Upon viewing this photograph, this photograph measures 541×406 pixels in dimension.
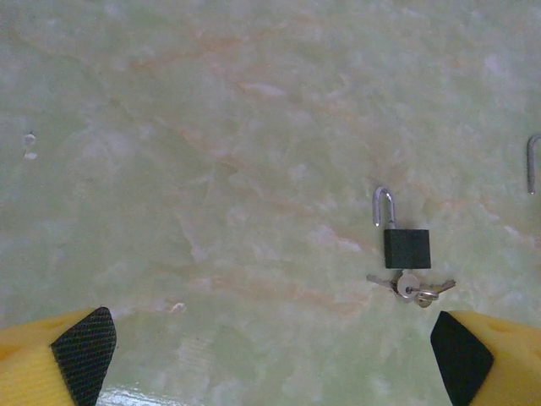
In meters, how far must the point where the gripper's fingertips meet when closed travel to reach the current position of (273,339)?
0.129

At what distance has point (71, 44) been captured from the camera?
20.0 cm

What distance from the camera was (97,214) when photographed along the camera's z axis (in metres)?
0.192

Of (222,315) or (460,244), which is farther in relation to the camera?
(460,244)

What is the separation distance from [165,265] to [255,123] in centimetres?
10.9

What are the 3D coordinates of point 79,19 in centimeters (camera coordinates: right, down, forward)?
(-11.8, -11.3, 20.4)

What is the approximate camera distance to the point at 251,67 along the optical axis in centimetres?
23.1

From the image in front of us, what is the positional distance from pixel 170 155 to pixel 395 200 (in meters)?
0.164

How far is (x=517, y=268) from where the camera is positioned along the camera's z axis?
0.897 ft

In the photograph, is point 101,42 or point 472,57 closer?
point 101,42

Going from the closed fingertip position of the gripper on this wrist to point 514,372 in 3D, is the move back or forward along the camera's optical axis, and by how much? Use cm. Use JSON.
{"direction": "back", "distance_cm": 3.1}

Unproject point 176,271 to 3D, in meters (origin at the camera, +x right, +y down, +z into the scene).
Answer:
(-0.057, 0.042, 0.200)

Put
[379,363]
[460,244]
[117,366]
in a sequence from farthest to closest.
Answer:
[460,244] → [379,363] → [117,366]

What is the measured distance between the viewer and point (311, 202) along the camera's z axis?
230 mm

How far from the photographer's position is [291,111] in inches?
9.25

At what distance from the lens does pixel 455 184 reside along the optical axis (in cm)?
26.7

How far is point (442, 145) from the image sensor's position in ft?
0.880

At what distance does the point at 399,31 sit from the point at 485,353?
271 mm

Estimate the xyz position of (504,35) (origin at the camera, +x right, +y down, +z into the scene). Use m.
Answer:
(0.216, -0.154, 0.305)

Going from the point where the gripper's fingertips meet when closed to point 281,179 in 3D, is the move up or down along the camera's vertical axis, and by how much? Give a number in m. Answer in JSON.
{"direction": "up", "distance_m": 0.045}

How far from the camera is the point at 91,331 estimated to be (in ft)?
0.271

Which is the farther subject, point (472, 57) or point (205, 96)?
point (472, 57)

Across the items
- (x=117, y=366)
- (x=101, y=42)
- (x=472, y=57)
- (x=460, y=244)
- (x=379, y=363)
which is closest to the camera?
(x=117, y=366)

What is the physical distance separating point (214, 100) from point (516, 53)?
288 mm

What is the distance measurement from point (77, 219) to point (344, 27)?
0.765 feet

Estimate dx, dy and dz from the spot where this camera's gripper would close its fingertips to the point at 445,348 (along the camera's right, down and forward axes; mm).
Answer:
(45, 9, -8)

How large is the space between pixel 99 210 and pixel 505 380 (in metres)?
0.197
